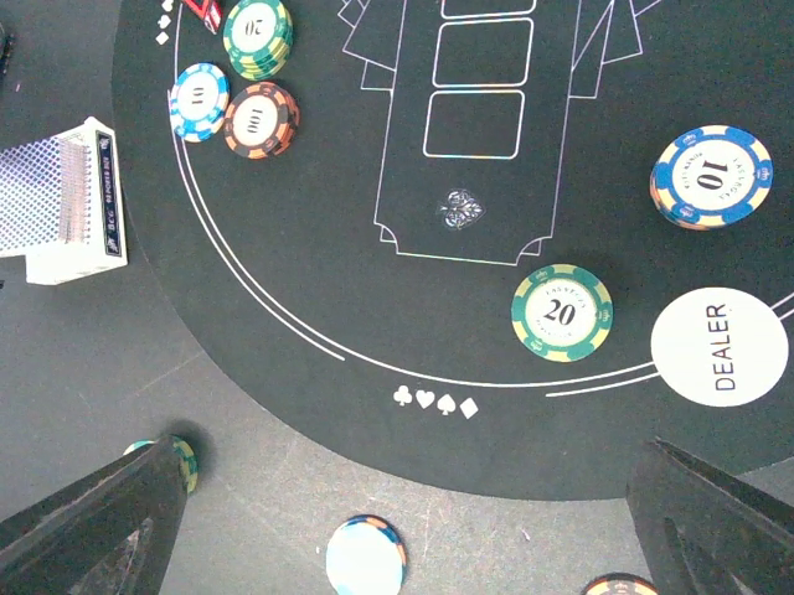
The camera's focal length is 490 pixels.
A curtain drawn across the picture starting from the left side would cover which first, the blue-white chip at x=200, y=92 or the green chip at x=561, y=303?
the blue-white chip
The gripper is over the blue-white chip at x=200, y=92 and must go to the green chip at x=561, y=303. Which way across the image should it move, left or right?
right
